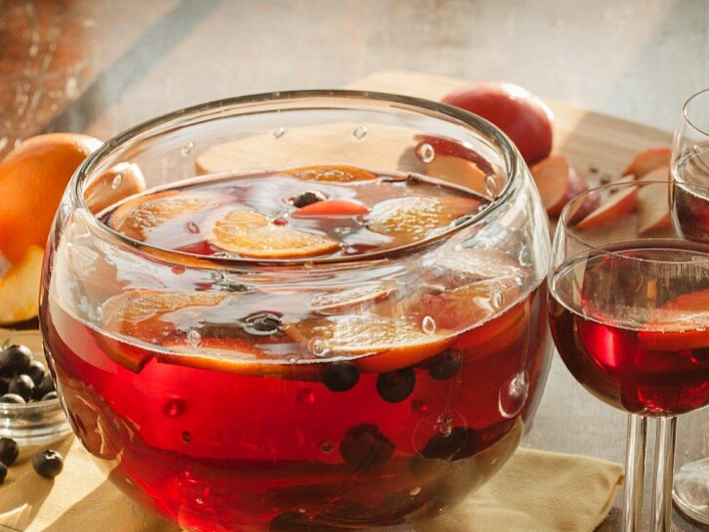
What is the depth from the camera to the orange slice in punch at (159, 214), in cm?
152.0
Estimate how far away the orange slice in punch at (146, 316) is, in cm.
142.2
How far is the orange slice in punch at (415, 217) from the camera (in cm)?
151.1
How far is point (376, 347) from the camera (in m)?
1.404
